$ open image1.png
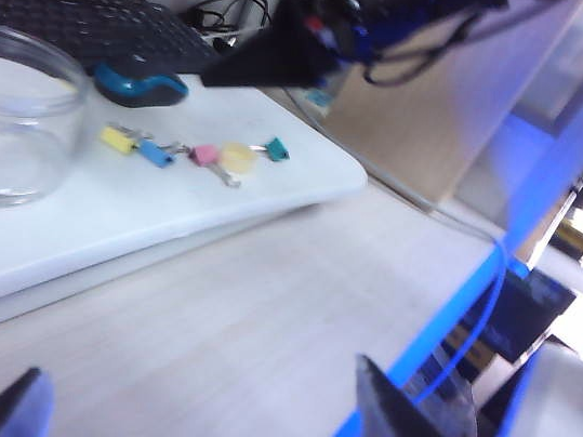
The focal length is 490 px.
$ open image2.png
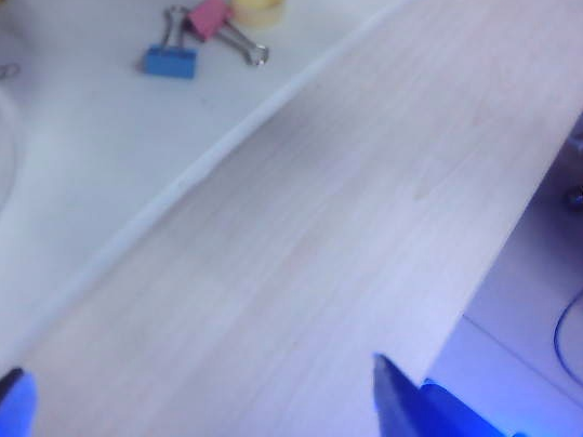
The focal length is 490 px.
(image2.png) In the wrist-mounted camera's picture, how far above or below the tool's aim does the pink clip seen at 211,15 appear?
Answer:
26 mm up in the wrist view.
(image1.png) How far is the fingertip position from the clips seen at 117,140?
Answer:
approx 301 mm
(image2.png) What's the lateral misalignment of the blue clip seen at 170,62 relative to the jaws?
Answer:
Just about 33 mm to the left.
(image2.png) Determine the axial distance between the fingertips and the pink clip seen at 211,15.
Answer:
217 mm forward.
